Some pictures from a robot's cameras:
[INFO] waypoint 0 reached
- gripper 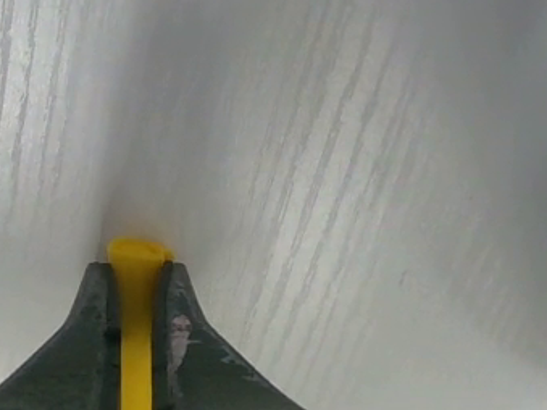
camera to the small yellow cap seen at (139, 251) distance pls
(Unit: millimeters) 145 mm
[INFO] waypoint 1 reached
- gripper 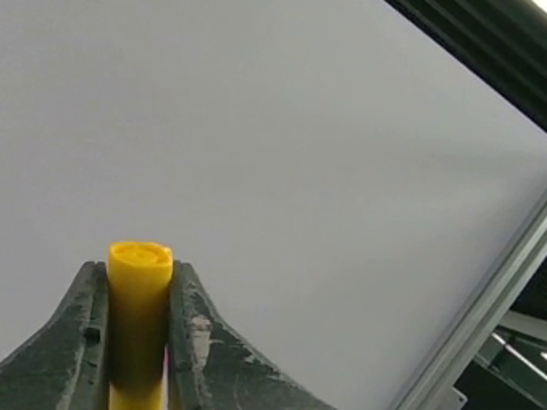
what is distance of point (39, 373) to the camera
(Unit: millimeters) 86 mm
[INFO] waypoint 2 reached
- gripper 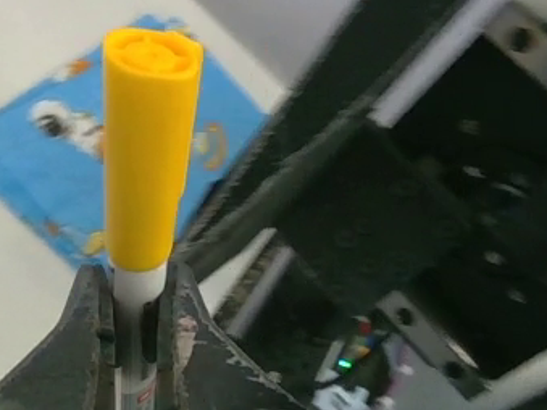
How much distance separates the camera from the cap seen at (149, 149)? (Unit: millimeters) 91 mm
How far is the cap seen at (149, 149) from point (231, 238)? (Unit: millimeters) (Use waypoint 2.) 85 mm
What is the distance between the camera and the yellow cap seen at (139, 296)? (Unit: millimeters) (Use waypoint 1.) 131 mm
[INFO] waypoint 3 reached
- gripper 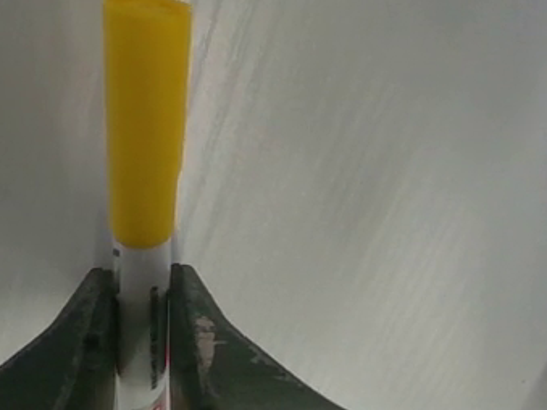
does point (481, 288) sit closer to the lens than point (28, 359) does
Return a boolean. False
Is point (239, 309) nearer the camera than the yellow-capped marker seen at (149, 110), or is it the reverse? The yellow-capped marker seen at (149, 110)
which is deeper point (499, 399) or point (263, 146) Point (499, 399)
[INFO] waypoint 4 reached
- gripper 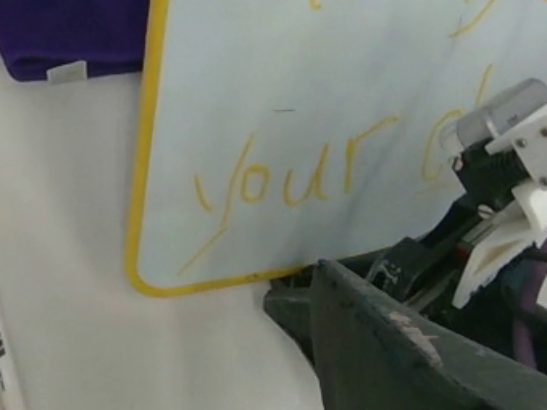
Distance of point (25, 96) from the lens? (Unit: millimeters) 387 mm
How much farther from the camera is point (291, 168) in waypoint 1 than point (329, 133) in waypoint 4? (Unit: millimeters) 445 mm
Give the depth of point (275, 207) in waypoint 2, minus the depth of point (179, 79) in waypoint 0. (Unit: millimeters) 47 mm
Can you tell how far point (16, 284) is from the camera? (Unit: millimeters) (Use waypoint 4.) 352 mm
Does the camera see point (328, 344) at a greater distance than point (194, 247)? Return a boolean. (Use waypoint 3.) True
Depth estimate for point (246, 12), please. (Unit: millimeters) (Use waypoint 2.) 817 mm
